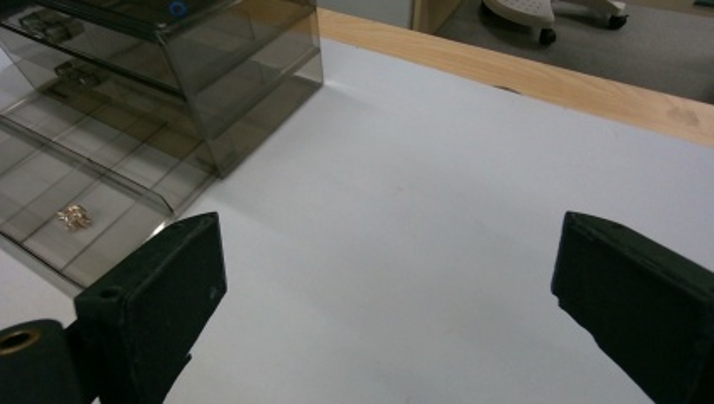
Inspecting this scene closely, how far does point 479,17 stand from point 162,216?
1.710 m

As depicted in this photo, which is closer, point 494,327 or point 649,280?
point 649,280

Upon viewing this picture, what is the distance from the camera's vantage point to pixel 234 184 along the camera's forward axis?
25.8 cm

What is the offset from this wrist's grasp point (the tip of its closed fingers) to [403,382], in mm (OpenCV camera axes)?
(14, 81, 63)

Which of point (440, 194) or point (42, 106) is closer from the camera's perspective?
point (440, 194)

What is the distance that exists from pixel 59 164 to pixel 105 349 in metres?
0.292

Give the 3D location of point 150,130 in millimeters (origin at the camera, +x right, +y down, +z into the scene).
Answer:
(-166, -57, 294)

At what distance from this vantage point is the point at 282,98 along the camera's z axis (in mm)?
281

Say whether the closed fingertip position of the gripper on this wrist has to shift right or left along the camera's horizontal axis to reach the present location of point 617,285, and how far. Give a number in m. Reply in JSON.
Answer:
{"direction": "right", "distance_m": 0.043}

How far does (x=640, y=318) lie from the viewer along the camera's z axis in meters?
0.068

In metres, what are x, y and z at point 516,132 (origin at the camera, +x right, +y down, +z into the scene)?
(0.125, -0.054, 0.285)

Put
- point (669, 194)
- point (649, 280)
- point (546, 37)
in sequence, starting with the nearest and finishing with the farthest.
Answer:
point (649, 280) → point (669, 194) → point (546, 37)

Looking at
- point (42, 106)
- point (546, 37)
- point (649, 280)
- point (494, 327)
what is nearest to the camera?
point (649, 280)

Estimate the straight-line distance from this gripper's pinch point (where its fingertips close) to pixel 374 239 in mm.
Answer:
116

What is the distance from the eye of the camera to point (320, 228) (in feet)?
0.765

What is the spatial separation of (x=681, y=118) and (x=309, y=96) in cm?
32.6

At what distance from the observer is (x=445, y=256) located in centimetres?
21.8

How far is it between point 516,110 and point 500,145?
48mm

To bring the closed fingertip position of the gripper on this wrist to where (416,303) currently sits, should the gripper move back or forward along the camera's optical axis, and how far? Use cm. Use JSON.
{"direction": "forward", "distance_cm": 8.8}

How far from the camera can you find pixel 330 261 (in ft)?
0.715

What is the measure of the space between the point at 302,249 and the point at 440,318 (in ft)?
0.293

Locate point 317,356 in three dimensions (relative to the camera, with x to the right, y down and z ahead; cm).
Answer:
(-2.0, 7.8, 18.4)

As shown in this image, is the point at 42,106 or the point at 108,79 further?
the point at 42,106

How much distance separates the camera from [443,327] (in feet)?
0.629

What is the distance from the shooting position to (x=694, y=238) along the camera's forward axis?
0.724 ft

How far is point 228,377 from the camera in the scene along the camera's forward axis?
179mm

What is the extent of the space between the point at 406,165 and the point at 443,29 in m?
1.493
